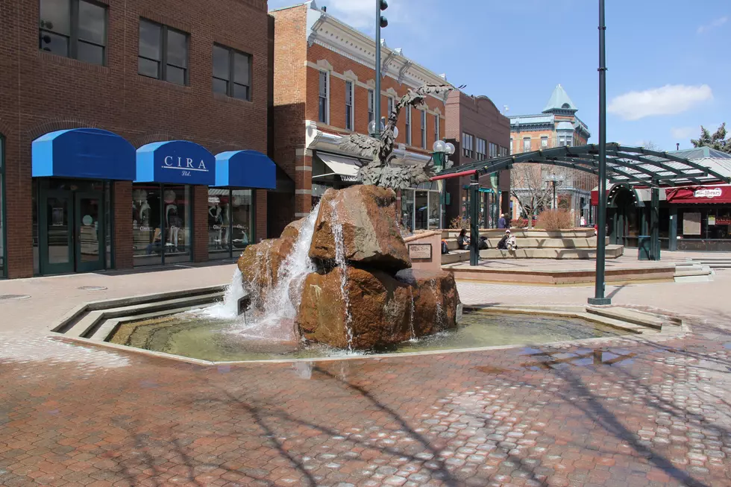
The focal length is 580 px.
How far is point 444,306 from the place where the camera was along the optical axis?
9.88 meters

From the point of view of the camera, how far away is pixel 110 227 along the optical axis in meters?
16.9

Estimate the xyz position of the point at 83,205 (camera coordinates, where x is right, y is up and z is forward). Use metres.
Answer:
(-7.77, 1.05, 16.05)

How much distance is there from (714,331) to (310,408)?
702 cm

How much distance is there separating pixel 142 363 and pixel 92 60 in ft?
41.1

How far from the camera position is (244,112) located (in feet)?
70.7

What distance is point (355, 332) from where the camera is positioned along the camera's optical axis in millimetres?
8516

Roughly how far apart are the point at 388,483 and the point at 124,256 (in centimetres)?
1525

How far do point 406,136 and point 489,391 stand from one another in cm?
2860

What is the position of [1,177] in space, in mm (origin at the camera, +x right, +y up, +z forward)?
(-8808, 1608, 14094)

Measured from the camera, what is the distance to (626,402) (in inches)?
219

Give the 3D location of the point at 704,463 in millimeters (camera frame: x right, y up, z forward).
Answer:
(2465, -1600, 4230)

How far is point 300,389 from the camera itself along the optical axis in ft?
19.4

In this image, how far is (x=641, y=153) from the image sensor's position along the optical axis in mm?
17656

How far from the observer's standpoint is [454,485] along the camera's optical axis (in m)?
3.90

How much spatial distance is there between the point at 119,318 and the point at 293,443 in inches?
274

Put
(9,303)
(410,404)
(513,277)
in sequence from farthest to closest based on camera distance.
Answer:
(513,277)
(9,303)
(410,404)

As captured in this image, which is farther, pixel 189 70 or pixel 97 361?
pixel 189 70

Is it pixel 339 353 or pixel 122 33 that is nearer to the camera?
pixel 339 353

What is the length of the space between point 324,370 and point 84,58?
13.6 meters

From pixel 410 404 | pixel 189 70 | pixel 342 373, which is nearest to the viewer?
pixel 410 404

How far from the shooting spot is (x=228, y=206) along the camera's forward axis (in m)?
21.5

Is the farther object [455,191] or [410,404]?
[455,191]
